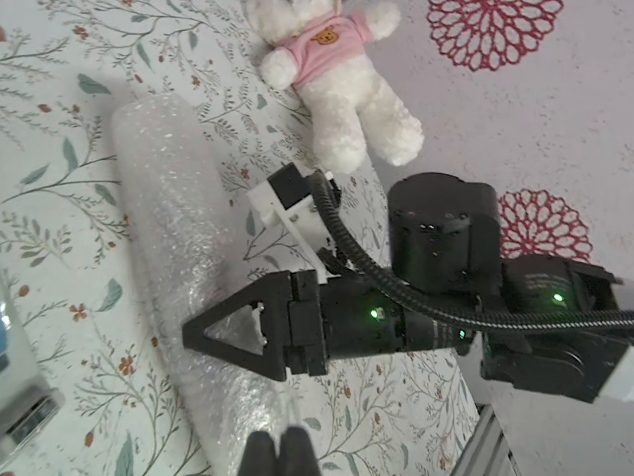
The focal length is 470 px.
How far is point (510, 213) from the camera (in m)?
0.778
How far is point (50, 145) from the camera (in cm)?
35.4
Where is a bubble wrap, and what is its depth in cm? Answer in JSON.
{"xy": [183, 231], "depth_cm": 38.3}
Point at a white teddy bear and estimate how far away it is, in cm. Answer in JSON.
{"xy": [319, 61], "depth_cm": 65.7}
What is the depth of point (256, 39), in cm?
67.8
